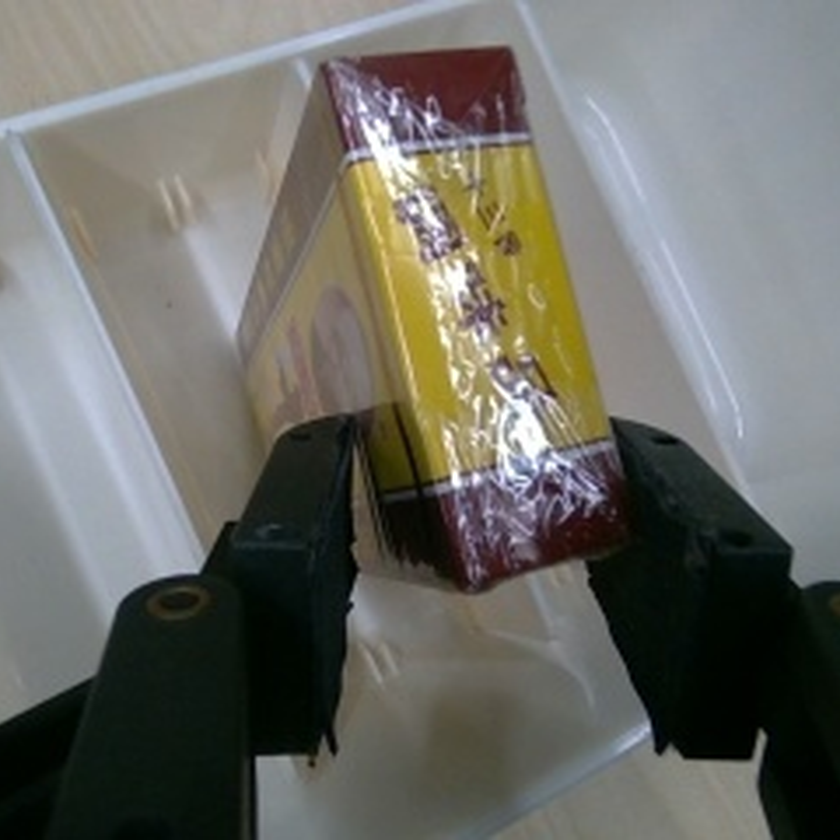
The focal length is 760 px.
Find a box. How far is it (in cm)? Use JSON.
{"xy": [411, 327], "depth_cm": 7.7}
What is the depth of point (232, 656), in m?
0.061
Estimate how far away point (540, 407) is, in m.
0.079
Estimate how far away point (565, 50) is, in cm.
21.0
